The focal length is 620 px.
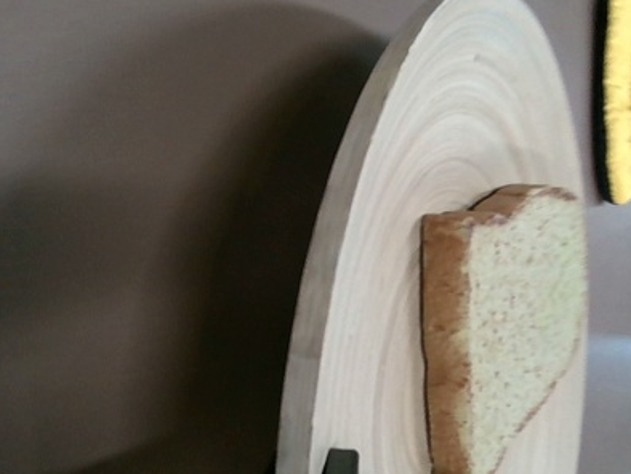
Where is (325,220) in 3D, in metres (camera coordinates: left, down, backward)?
(-0.002, -0.004, -0.139)

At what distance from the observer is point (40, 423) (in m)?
0.15

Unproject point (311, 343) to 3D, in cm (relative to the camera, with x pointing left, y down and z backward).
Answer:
(0.1, 2.2, -12.7)

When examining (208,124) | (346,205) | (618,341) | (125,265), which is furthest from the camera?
(618,341)

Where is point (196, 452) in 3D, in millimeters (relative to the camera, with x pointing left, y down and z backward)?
(35, 64, -182)

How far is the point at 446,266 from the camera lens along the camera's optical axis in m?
0.23

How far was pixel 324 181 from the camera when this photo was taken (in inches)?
9.09

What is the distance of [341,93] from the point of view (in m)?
0.24

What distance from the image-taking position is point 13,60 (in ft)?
0.47

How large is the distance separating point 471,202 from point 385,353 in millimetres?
85

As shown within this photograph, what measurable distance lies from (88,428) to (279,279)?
0.08 metres

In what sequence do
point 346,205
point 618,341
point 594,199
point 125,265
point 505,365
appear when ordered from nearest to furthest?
point 346,205 → point 125,265 → point 505,365 → point 594,199 → point 618,341

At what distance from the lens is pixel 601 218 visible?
1.742 ft

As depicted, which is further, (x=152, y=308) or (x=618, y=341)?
(x=618, y=341)

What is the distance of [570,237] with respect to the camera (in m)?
0.30

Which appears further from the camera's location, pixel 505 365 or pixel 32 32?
pixel 505 365

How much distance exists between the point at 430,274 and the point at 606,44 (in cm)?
41.5

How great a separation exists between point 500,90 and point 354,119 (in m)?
0.12

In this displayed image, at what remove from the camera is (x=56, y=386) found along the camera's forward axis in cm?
15.0

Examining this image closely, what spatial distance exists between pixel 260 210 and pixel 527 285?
0.427 feet

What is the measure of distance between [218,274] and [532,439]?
0.698 feet

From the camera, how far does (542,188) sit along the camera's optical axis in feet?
0.89
